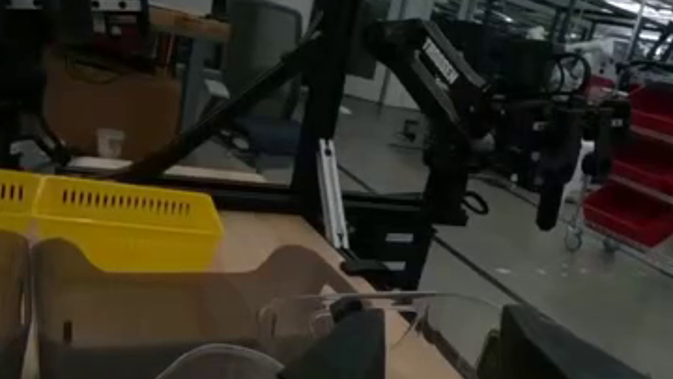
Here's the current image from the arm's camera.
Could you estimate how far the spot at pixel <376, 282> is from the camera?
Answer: 807 mm, roughly.
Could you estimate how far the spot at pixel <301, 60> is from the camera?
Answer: 807 mm, roughly.
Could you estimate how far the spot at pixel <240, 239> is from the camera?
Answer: 742 mm, roughly.
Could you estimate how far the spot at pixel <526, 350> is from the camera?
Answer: 86 mm, roughly.
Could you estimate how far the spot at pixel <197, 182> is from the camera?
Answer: 865 mm, roughly.
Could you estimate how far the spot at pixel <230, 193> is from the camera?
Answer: 856 mm, roughly.
